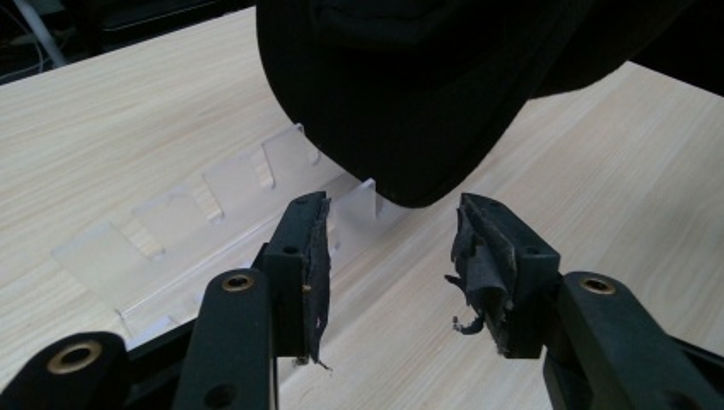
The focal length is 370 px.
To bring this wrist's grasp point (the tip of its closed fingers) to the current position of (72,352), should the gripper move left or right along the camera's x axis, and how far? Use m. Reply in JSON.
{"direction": "left", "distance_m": 0.054}

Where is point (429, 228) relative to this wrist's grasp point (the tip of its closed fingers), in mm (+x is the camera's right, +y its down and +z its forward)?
(39, 9, 158)

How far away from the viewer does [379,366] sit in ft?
0.68

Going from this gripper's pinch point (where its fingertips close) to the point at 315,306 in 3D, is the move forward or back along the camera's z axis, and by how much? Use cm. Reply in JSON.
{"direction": "back", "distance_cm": 3.1}

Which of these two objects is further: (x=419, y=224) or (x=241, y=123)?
(x=241, y=123)

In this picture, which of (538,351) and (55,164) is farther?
(55,164)

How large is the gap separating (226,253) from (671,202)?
0.34 metres

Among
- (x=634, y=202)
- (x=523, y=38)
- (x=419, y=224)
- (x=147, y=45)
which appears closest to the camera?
(x=523, y=38)

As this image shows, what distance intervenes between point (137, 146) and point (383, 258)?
0.23 m

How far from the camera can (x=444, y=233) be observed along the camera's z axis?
268mm

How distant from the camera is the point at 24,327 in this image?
215mm

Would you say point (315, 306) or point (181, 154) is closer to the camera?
point (315, 306)

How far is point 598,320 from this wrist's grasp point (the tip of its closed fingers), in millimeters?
62

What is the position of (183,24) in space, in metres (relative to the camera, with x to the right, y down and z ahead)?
(-0.492, -0.497, 1.013)

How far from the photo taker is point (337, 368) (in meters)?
0.21

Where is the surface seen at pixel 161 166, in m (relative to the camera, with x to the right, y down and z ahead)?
(-0.165, -0.032, 0.303)

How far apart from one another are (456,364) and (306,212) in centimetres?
16.1

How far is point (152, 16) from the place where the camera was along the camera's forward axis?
0.96 m

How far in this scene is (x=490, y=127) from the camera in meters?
0.15

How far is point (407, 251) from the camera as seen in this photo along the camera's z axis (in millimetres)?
258

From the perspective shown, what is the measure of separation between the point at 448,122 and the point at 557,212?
0.17 m

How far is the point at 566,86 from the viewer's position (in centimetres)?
14.7

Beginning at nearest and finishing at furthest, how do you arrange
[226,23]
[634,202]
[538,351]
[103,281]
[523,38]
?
[538,351] → [523,38] → [103,281] → [634,202] → [226,23]

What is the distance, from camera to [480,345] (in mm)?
217

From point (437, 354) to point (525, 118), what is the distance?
0.823 feet

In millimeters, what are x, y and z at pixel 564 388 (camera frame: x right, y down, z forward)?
(37, 33, 67)

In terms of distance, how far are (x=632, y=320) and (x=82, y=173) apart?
35.9cm
